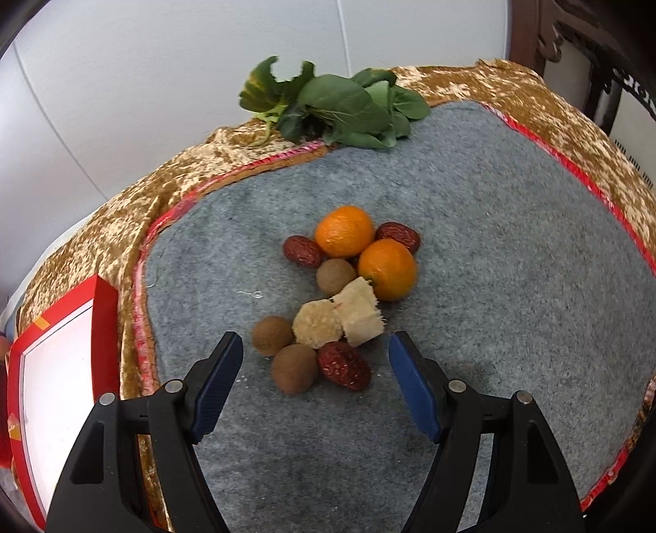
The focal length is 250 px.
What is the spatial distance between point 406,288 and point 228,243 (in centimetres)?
11.9

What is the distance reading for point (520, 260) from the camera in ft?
0.410

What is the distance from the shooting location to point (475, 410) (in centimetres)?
5.5

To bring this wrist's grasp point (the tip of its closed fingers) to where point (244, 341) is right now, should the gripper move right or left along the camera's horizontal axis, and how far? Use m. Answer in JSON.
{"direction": "left", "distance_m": 0.041}

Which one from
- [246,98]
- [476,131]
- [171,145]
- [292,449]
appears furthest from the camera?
[171,145]

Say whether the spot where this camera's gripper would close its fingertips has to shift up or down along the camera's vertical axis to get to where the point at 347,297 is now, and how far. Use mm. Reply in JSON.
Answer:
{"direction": "up", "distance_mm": 20}

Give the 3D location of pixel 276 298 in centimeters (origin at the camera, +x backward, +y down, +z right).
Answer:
(-15.0, 1.8, -2.3)

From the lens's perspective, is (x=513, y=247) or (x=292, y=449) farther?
(x=513, y=247)

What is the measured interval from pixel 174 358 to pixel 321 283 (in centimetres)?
10.6

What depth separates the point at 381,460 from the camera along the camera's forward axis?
0.092m

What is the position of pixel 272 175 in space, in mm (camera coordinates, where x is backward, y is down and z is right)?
(-192, -75, -35)

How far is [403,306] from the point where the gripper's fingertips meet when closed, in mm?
51

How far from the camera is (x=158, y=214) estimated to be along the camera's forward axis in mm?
200

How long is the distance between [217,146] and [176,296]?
0.174 meters

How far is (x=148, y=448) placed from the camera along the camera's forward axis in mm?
101

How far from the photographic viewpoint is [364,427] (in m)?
0.103

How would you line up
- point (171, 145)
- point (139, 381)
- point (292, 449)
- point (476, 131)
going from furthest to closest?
point (171, 145) → point (476, 131) → point (139, 381) → point (292, 449)

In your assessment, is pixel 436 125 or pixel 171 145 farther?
pixel 171 145

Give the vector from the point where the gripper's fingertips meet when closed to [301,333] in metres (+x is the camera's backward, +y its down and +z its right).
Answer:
(0.002, -0.001, -0.007)

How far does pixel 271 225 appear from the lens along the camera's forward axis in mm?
174

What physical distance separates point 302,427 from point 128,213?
270 millimetres

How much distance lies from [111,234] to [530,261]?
381 millimetres

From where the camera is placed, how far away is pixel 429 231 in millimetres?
152

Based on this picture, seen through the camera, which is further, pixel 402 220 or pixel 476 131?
pixel 476 131

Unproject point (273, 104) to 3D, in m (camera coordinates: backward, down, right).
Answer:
(-0.175, -0.135, -0.035)

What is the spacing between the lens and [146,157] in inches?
10.10

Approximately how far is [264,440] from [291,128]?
0.716 feet
